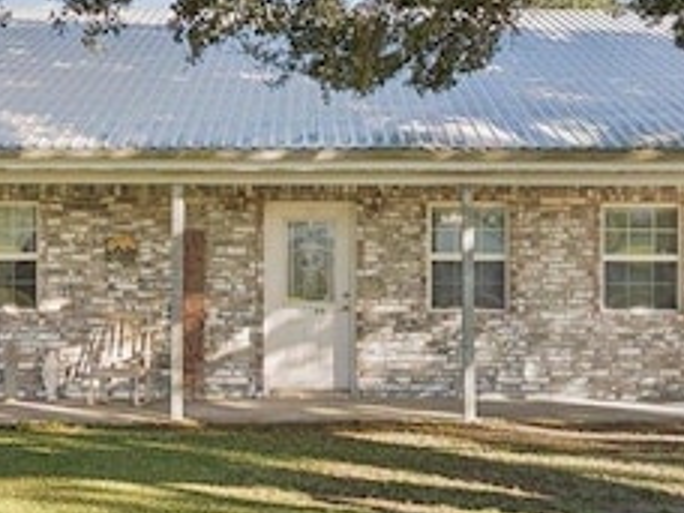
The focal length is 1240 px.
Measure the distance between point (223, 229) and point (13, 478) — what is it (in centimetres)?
536

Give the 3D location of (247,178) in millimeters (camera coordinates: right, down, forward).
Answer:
(-914, -750, 12031)

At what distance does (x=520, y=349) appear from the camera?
13.6 meters

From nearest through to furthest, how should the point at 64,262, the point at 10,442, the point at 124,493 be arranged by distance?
1. the point at 124,493
2. the point at 10,442
3. the point at 64,262

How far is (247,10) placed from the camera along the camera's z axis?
832 centimetres

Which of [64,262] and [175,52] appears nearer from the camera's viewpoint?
[64,262]

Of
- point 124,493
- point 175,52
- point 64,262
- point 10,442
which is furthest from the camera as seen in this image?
point 175,52

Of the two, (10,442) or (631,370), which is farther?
(631,370)

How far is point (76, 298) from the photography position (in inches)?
532

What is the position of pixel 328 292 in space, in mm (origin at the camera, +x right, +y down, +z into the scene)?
(-150, 400, 13697)

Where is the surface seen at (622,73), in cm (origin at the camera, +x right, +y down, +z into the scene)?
(336, -219, 1504)

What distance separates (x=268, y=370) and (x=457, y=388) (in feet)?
6.81

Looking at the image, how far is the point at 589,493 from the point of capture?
825 cm

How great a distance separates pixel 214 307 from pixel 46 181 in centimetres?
251

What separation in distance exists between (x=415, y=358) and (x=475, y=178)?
8.26 ft

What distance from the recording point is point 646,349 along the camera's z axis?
13.6m

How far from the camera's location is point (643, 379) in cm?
1361

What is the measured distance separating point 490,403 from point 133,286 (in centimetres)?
406

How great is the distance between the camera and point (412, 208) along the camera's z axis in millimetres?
13634

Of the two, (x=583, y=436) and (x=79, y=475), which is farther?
(x=583, y=436)

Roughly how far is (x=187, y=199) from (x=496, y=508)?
681 cm

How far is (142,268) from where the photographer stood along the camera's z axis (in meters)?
13.6

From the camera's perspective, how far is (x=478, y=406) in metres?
12.9
